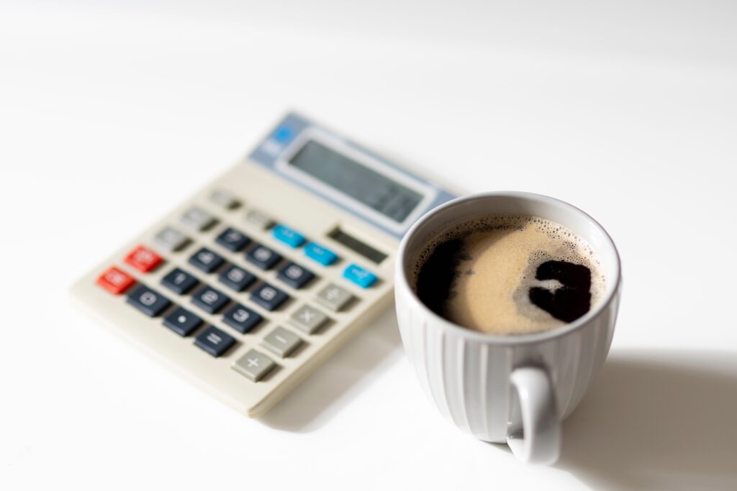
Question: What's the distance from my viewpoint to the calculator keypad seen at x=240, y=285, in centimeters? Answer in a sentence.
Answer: Along the camera's viewing axis, the calculator keypad seen at x=240, y=285 is 62.2 centimeters out.

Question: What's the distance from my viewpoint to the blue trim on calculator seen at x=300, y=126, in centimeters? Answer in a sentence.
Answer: Along the camera's viewing axis, the blue trim on calculator seen at x=300, y=126 is 70.3 centimeters out.

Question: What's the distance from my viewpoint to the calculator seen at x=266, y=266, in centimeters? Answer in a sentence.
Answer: Along the camera's viewing axis, the calculator seen at x=266, y=266 is 63.1 centimeters out.

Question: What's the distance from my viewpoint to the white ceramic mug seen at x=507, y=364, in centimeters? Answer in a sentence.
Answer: Along the camera's viewing axis, the white ceramic mug seen at x=507, y=364 is 50.6 centimeters out.

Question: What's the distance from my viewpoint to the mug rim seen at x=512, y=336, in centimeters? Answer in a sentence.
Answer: Along the camera's viewing axis, the mug rim seen at x=512, y=336 is 50.2 centimeters out.

